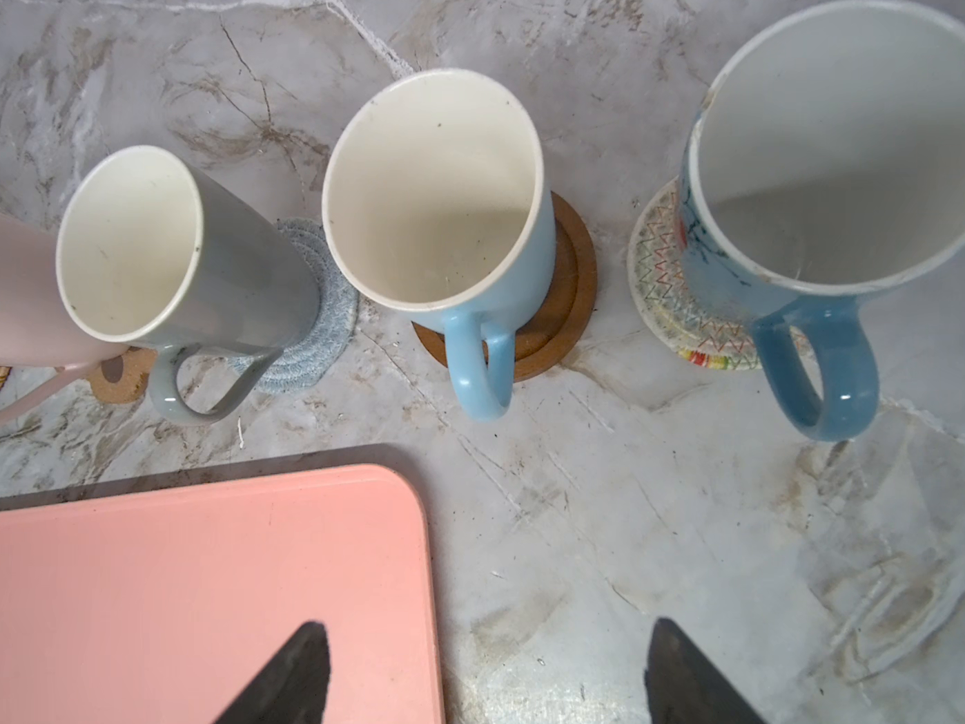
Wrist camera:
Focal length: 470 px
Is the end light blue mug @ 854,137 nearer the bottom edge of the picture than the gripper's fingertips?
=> no
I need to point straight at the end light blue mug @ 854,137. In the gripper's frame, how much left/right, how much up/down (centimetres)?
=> right 13.6 cm, up 8.5 cm
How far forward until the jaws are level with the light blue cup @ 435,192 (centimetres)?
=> about 17.0 cm
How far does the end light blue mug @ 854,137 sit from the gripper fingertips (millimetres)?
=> about 204 mm
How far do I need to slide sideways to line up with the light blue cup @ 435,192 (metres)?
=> left 0.021 m
